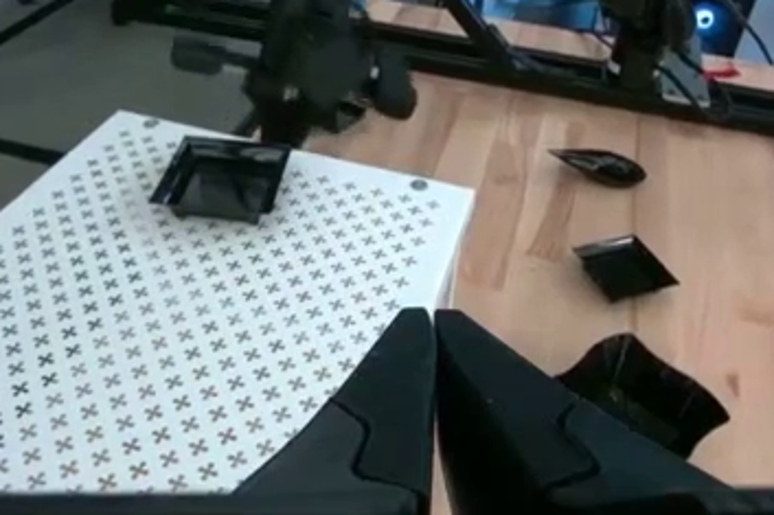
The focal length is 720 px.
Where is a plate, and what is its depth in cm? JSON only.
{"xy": [222, 182], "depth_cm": 38.0}
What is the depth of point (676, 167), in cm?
70.9
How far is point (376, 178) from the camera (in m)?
0.41
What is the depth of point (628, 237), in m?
0.60
